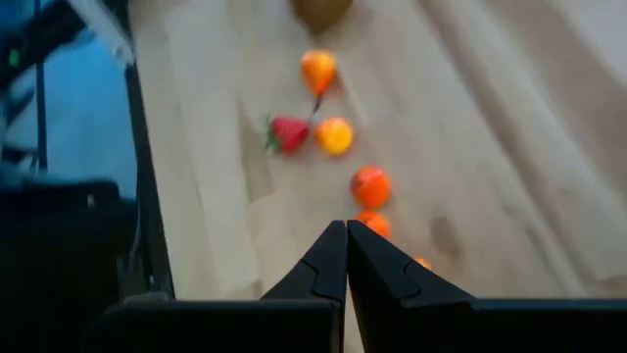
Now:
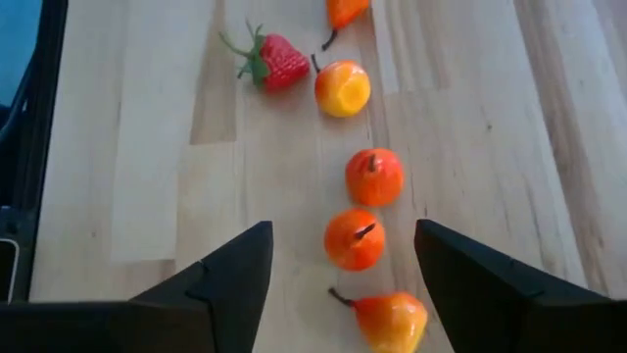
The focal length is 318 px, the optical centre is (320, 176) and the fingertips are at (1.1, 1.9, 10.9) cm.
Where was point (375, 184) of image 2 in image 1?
[369, 192]
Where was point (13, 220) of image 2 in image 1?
[158, 283]
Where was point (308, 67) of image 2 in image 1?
[306, 129]
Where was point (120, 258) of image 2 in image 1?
[226, 287]
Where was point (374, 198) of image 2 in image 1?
[372, 201]
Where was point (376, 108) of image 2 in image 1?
[360, 138]
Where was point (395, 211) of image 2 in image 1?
[392, 205]
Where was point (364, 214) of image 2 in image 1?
[371, 214]
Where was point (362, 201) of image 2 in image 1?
[367, 206]
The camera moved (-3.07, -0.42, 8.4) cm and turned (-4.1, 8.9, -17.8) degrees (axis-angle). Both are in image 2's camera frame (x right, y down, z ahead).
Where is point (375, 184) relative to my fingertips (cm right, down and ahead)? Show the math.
In image 1: (369, 192)
Lens distortion: small
Without the rotation = (369, 192) rotated by (4.1, -8.9, 17.8) degrees = (316, 176)
Parallax in x = 316 - 375 = -59 px
Pixels from centre = 316 - 320 = -4 px
Depth = (focal length * move right - pixels from centre * move ahead) / parallax = (318 * (-3.07) - (-4) * 8.4) / (-59) = (-976.26 - (-33.6)) / (-59) = -942.66 / (-59) = 16.0 cm
Right of the camera = (x - centre x) * depth / focal length = (375 - 320) * 16.0 / 318 = 2.8 cm
Down from the camera = (y - centre y) * depth / focal length = (184 - 176) * 16.0 / 318 = 0.4 cm
Offset = (right, down, depth) - fingertips = (2.8, 0.4, 16.0) - (1.1, 1.9, 10.9) = (1.7, -1.5, 5.1) cm
Between the fingers? no
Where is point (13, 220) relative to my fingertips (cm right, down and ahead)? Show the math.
In image 1: (158, 283)
Lens distortion: small
Without the rotation = (158, 283) rotated by (4.1, -8.9, 17.8) degrees = (69, 201)
Parallax in x = 69 - 13 = 56 px
Pixels from centre = 69 - 320 = -251 px
Depth = (focal length * move right - pixels from centre * move ahead) / parallax = (318 * (-3.07) - (-251) * 8.4) / 56 = (-976.26 - (-2108.4)) / 56 = 1132.14 / 56 = 20.2 cm
Right of the camera ≈ -19.8 cm
Down from the camera ≈ 2.8 cm
Offset = (right, down, depth) - fingertips = (-19.8, 2.8, 20.2) - (1.1, 1.9, 10.9) = (-20.9, 0.9, 9.3) cm
Between the fingers? no
